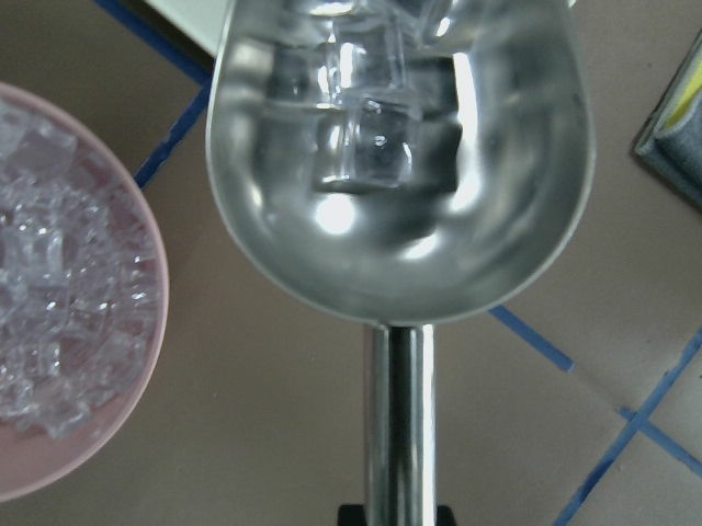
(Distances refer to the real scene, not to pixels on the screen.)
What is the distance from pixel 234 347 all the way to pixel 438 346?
0.143 metres

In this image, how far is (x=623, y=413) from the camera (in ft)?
1.267

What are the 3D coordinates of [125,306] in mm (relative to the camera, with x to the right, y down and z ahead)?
(-124, 25, 277)

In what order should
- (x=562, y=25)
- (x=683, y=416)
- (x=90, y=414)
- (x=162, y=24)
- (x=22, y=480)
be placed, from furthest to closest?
(x=683, y=416) > (x=162, y=24) > (x=90, y=414) > (x=22, y=480) > (x=562, y=25)

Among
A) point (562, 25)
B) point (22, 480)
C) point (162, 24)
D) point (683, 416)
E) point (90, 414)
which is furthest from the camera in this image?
point (683, 416)

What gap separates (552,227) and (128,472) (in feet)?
1.075

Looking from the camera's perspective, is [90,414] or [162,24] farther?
[162,24]

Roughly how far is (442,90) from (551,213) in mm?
47

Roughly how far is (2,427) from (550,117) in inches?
12.51

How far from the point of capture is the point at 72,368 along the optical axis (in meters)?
0.286

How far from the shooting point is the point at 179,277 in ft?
1.103

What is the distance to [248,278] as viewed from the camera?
0.342 metres

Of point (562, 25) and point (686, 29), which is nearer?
point (562, 25)

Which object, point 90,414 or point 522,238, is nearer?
point 522,238

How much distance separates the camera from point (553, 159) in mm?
143

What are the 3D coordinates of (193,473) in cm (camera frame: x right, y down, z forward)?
(-10.9, 14.6, 34.9)

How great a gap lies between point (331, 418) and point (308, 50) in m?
0.273

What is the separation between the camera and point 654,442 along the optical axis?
1.285 feet

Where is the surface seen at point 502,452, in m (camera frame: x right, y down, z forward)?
(0.112, 0.142, 0.377)

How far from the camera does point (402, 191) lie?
0.478 ft

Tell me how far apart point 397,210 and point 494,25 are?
0.060 metres

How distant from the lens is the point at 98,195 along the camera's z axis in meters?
0.266

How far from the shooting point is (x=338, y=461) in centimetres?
36.1
